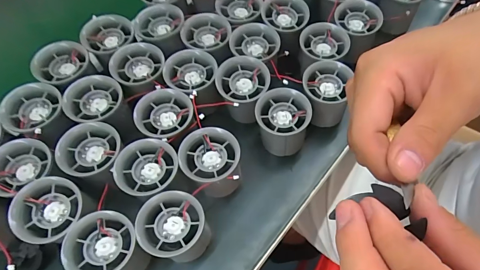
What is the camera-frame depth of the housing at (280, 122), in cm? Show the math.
Edge pixels: (283, 87), (283, 156)
Real size across the line of sight ≈ 7.5 cm
Size in pixels = 156 − 87 = 69 px
Focal length ≈ 320 px
Depth = focal length × real size ÷ size in pixels = 320 × 7.5 ÷ 69 = 34.8 cm
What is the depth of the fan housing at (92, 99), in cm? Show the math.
Edge pixels: (62, 99), (123, 99)
Real size across the line of sight ≈ 6.1 cm
Size in pixels = 123 − 62 = 61 px
Depth = focal length × real size ÷ size in pixels = 320 × 6.1 ÷ 61 = 32.0 cm
